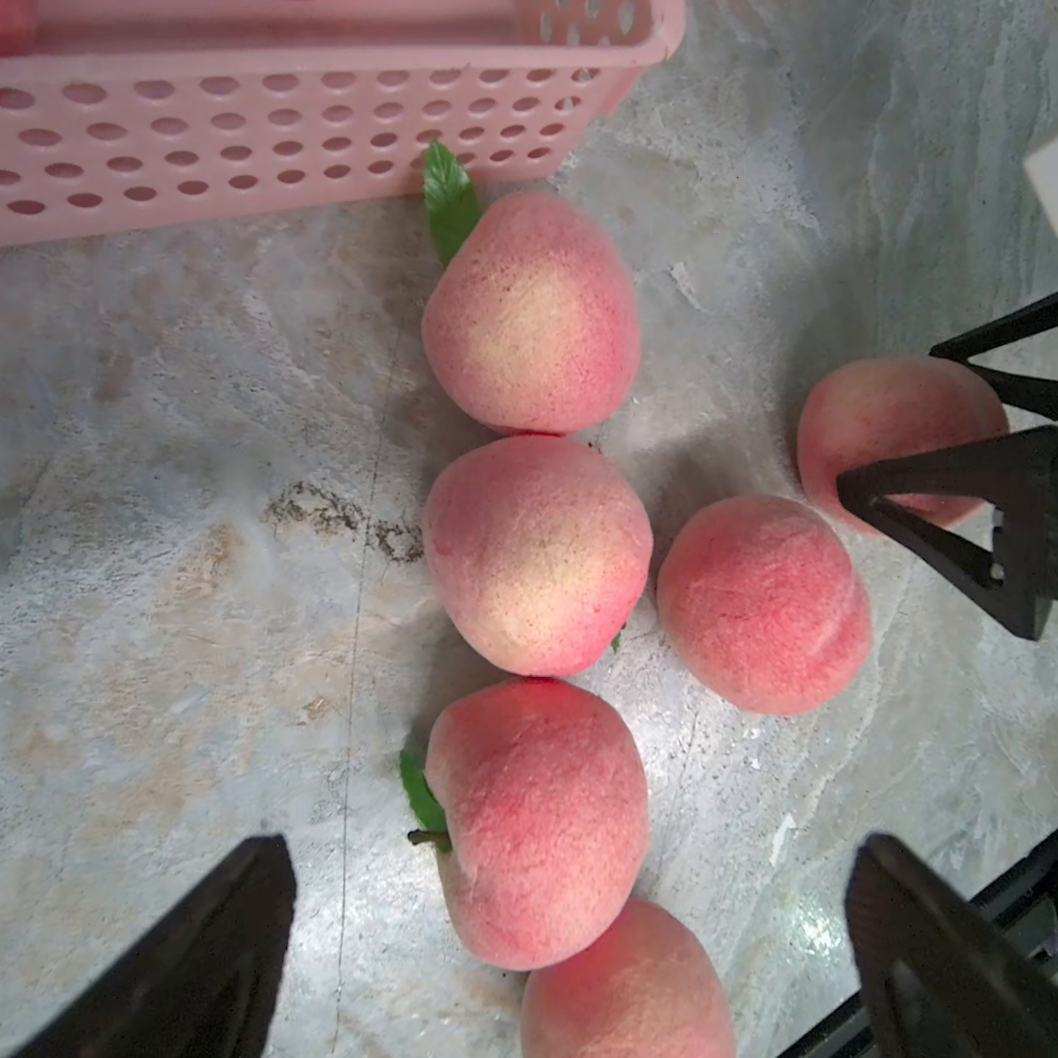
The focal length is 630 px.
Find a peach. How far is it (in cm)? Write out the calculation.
Pixel: (534, 301)
Endpoints: (477, 420), (605, 232)
Apparent span = √((605 - 477)² + (420 - 232)²) = 227 px
Actual span ≈ 7.0 cm
Distance = focal length × actual span / apparent span = 630 × 7.0 / 227 = 19.4 cm
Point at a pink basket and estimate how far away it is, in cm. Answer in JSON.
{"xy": [196, 102], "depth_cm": 16.0}
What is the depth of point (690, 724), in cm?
27.5
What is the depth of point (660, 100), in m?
0.284
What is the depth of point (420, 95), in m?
0.186
